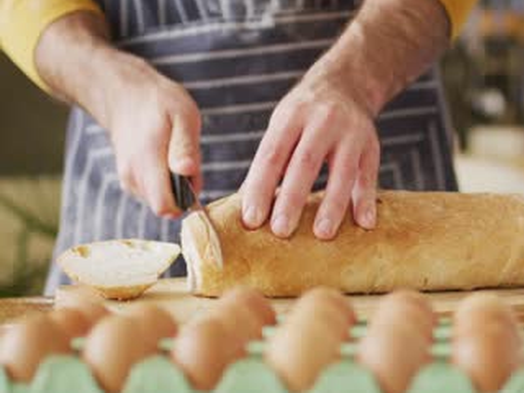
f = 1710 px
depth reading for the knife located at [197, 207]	1.44 m
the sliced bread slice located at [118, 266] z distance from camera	1.45 m
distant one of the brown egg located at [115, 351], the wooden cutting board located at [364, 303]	the wooden cutting board
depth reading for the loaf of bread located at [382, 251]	1.49 m
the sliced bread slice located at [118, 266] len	0.09 m
